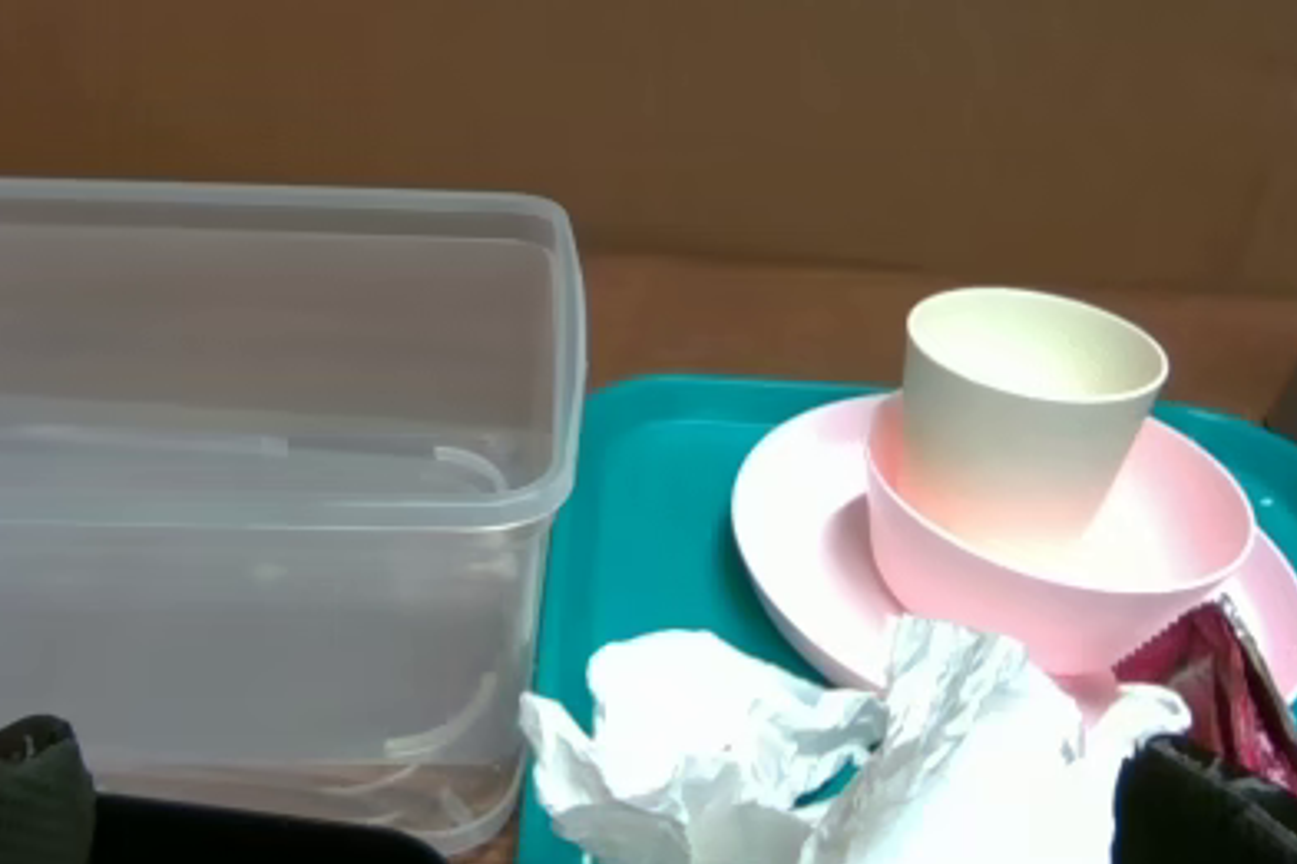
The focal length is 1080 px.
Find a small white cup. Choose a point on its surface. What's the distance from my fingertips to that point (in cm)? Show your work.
Where the fingertips would meet: pixel (599, 779), depth ≈ 9.5 cm
Small white cup: pixel (997, 349), depth ≈ 35.6 cm
Ahead = object depth - fingertip depth = 35.6 - 9.5 = 26.1 cm
Right of the fingertips ≈ 12.9 cm
Down from the fingertips ≈ -5.0 cm
Straight-line distance = sqrt(ahead^2 + right^2 + down^2) = sqrt(26.1^2 + 12.9^2 + (-5.0)^2) = 29.5 cm
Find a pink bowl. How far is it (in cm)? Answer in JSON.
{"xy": [1080, 604], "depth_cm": 29.9}
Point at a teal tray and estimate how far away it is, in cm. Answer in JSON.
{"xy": [646, 574], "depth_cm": 37.0}
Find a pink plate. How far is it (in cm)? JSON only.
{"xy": [799, 521], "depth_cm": 38.7}
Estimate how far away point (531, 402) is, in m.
0.409
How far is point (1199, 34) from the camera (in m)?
0.536
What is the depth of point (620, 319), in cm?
54.9
